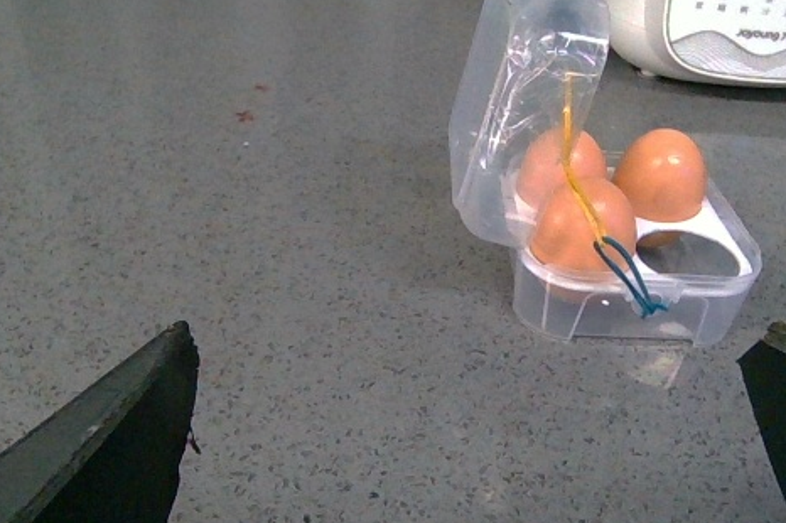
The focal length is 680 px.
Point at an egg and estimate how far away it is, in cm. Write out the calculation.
Position in the image: (660, 174)
Opposite edges: (638, 138), (692, 216)
Apparent span = √((692 - 638)² + (216 - 138)²) = 95 px
Real span ≈ 4.2 cm
Distance = focal length · real span / apparent span = 680 · 4.2 / 95 = 30.1 cm
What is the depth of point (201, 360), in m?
0.26
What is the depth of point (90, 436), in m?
0.07
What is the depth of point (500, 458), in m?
0.23
